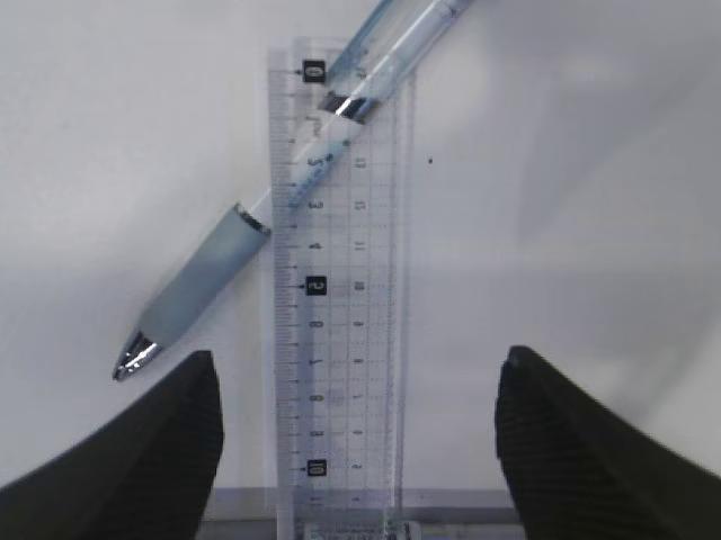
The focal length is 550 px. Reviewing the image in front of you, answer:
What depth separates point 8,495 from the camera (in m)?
0.068

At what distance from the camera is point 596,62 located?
142 mm

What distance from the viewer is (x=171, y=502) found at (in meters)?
0.091

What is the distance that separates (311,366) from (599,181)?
3.59 inches

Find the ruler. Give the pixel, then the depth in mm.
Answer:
[338, 293], 140 mm

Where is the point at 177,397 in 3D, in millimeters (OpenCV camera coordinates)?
(-31, 25, 94)

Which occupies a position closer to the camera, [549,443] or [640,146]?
[549,443]

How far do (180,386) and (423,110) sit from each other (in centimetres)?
8.7

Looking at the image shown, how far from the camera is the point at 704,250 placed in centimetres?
15.7

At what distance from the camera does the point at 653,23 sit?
0.141 metres

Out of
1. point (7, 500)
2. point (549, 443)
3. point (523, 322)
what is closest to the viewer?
point (7, 500)

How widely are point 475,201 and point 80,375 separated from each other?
115mm

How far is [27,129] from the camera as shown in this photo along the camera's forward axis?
0.133 meters

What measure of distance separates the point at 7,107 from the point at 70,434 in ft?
0.284

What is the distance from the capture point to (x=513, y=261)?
0.152 meters

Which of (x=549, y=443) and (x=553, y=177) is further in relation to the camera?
(x=553, y=177)

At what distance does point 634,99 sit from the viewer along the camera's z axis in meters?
0.145

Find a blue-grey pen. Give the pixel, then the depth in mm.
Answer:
(210, 275), 136 mm

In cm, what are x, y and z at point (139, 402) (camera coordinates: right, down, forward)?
(-3.8, 2.6, 9.4)
